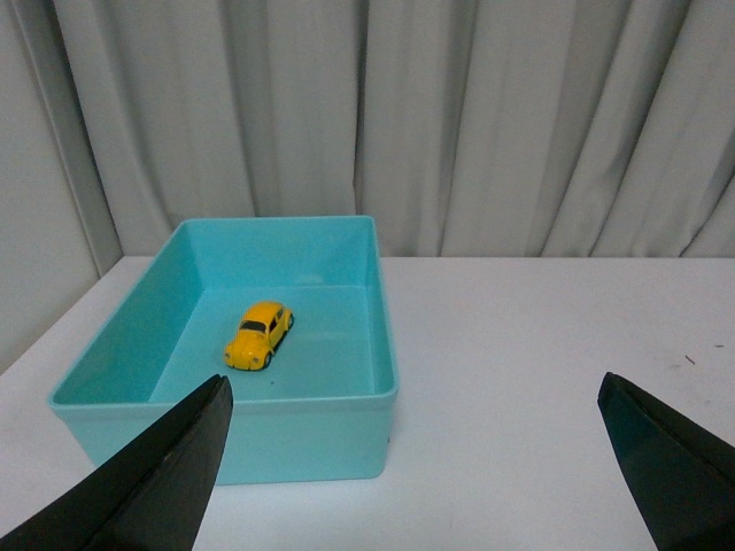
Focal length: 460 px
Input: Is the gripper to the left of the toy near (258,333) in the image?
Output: No.
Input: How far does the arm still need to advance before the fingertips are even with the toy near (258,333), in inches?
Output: I'd say 11.5 inches.
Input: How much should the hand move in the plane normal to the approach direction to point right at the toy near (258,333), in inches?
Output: Move 4.6 inches to the left and 8.0 inches down.
